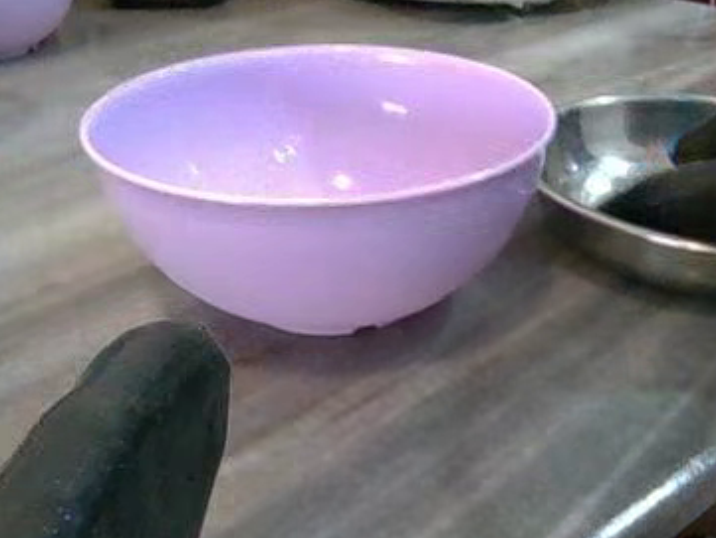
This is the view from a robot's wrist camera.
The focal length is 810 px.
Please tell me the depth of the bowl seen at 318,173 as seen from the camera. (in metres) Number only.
0.31
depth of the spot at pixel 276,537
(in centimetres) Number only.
18
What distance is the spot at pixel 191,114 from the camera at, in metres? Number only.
0.29
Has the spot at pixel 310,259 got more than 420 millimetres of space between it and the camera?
Nope
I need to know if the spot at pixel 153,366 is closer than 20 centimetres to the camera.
Yep
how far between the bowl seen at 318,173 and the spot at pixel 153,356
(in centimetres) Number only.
23
